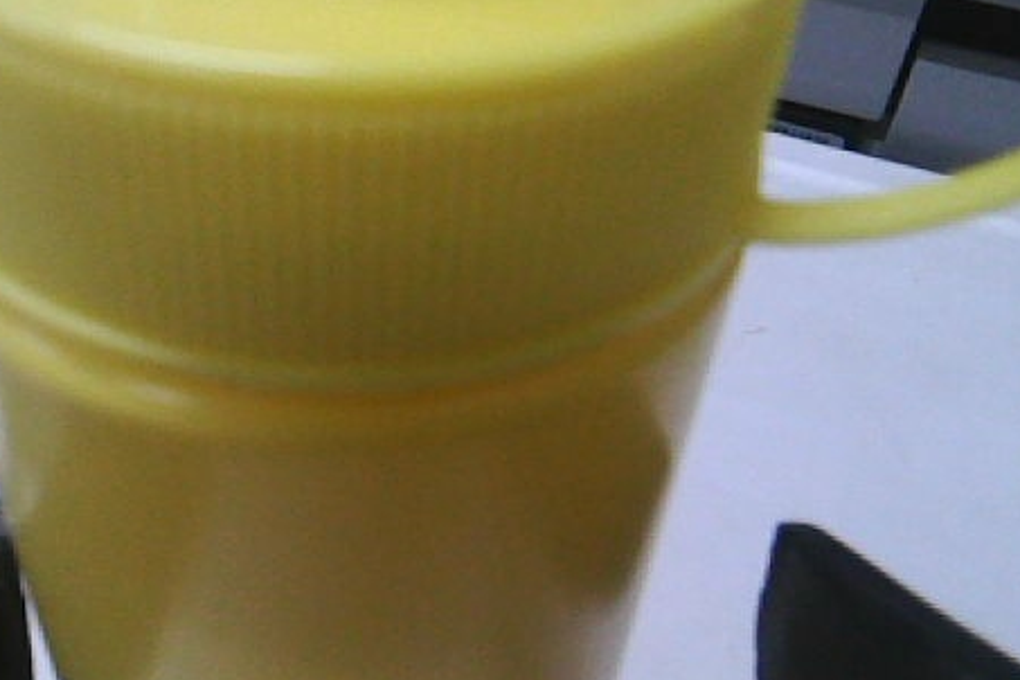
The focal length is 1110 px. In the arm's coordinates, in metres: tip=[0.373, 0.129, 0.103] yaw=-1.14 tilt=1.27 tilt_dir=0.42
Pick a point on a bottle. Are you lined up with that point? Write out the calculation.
Bottle: at (336, 118)
Where the gripper would land, going straight down: (419, 616)
Gap right in the image ≈ -0.007 m
Gap up in the image ≈ -0.019 m, ignoring height (the point only appears above the landing spot because of the viewpoint)
Image right, in the arm's axes = (cos(yaw), sin(yaw)) = (cos(-1.14), sin(-1.14)) = (0.418, -0.909)
Image up, in the arm's axes = (-sin(yaw), cos(yaw)) = (0.909, 0.418)
Move = gap right * image right + gap up * image up = -0.007 * (0.418, -0.909) + (-0.019) * (0.909, 0.418) = (-0.020, -0.002) m
Goal = tip + move = (0.373, 0.129) + (-0.020, -0.002) = (0.353, 0.127) m
Length of the move = sqrt((-0.020)^2 + (-0.002)^2) = 0.02010 m
Lined up (within 0.02 m)? 0.02010 >= 0.02, so no
